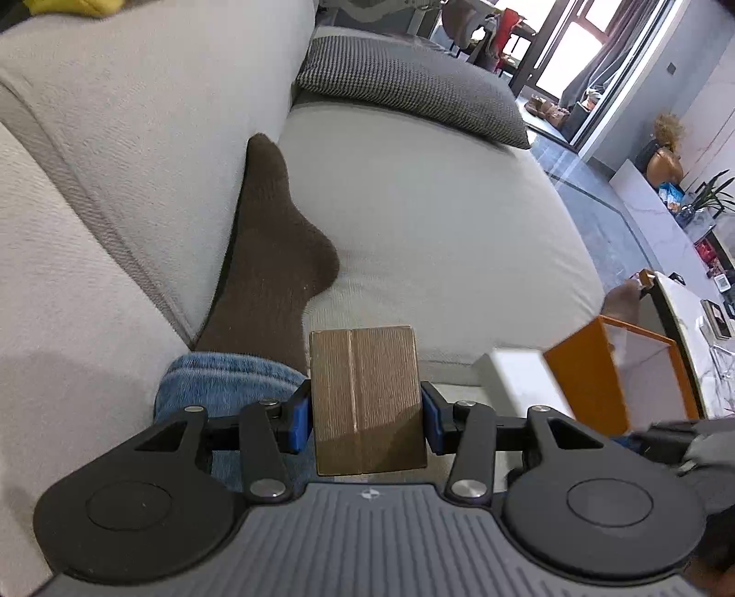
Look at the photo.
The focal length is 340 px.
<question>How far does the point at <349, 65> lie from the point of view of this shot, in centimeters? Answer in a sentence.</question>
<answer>In camera coordinates, the point at <349, 65> has a depth of 53 cm.</answer>
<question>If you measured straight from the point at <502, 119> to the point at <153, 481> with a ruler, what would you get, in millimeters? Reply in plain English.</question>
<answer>Straight-line distance, the point at <502, 119> to the point at <153, 481>: 799 mm.</answer>
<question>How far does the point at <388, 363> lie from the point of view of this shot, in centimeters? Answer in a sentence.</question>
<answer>The range from the camera to the point at <388, 363> is 13 cm.</answer>
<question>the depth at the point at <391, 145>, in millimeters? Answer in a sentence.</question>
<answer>From the viewpoint of this photo, the point at <391, 145> is 514 mm away.</answer>
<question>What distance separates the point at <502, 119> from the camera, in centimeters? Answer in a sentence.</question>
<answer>The camera is separated from the point at <502, 119> by 63 cm.</answer>
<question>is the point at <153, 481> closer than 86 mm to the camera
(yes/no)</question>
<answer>Yes.</answer>
